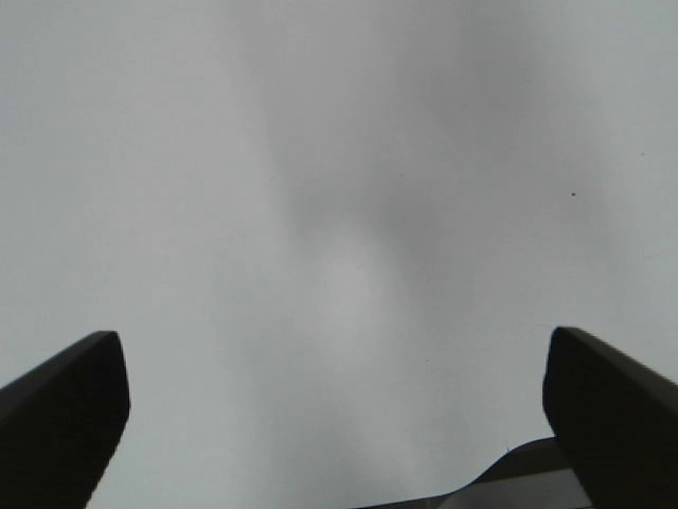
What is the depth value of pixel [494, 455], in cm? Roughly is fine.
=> 31 cm
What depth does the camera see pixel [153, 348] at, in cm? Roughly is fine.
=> 32 cm
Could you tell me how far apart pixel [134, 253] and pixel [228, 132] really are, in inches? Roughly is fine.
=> 4 in
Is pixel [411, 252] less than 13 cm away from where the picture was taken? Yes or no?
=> no
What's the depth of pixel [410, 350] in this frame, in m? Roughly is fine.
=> 0.30 m
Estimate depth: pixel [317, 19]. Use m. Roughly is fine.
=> 0.28 m
